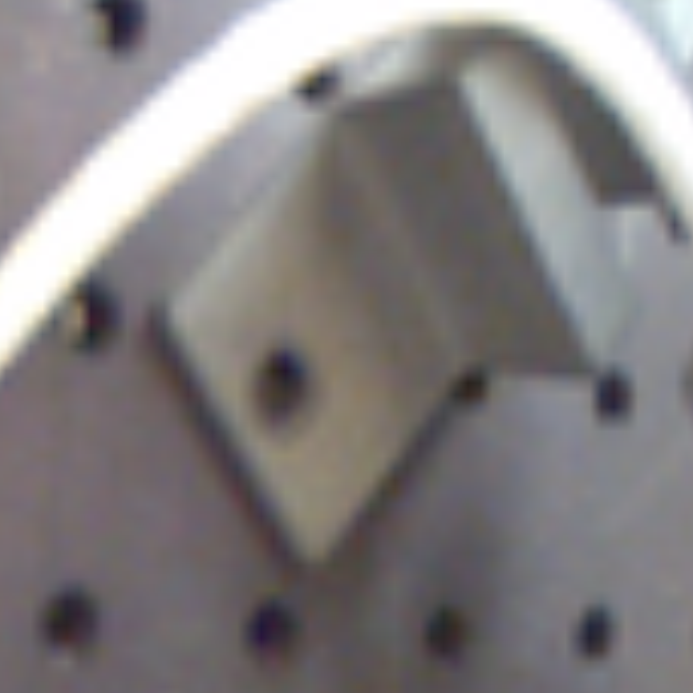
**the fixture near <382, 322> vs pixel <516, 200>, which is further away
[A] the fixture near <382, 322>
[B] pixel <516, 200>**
[A]

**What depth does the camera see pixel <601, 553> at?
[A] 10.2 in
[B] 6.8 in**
[B]

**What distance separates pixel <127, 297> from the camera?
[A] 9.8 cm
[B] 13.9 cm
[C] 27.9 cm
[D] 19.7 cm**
[B]

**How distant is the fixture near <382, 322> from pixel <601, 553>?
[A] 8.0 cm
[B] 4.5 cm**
[B]

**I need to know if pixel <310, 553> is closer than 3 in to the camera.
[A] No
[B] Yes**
[A]

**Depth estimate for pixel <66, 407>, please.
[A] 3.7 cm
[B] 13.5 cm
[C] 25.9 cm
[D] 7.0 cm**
[B]

